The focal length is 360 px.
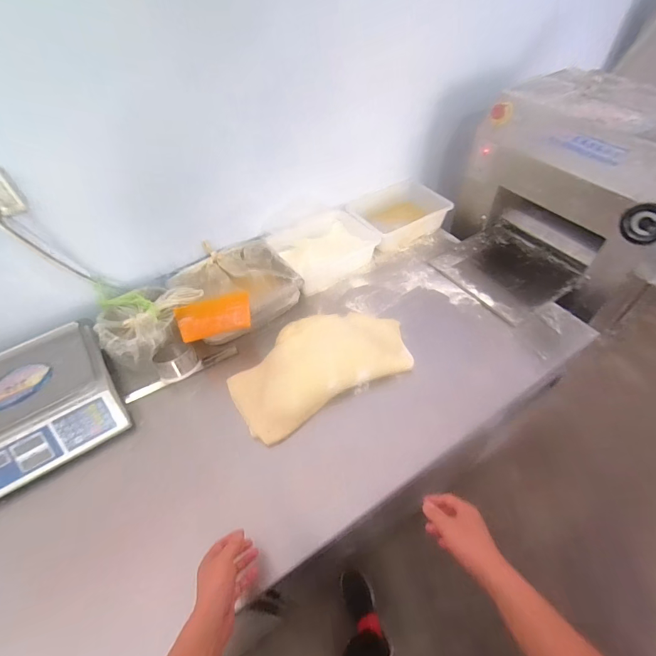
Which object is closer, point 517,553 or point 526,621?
point 526,621

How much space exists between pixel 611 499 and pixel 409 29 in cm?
203.1

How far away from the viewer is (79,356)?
0.921m

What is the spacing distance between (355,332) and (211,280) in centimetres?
47.5

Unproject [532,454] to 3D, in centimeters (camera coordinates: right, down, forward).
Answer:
(87.0, 53.8, 154.7)

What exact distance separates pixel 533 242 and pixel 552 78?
1.609ft

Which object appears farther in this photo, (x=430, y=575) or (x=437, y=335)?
(x=430, y=575)

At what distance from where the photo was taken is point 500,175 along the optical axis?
116.7cm

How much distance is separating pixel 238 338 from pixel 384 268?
528mm

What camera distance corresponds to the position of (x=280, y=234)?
1.199 meters

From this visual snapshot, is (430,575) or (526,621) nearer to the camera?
(526,621)

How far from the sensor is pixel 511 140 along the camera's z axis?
1.095m

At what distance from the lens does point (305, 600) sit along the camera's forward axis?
1281 millimetres

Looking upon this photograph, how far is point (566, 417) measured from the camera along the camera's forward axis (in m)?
1.546

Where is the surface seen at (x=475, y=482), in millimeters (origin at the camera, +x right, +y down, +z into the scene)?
(629, 658, 1546)

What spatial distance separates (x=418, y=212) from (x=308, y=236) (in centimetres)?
40.3

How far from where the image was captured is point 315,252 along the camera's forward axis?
120.8 cm

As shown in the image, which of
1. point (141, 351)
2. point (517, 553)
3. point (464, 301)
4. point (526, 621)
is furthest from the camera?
point (517, 553)

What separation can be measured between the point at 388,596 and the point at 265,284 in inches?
46.17

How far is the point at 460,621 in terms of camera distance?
1208 mm

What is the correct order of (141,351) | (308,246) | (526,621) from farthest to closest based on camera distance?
1. (308,246)
2. (141,351)
3. (526,621)

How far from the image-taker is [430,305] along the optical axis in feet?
3.597

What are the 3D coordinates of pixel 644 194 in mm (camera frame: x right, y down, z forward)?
(790, -334, 907)
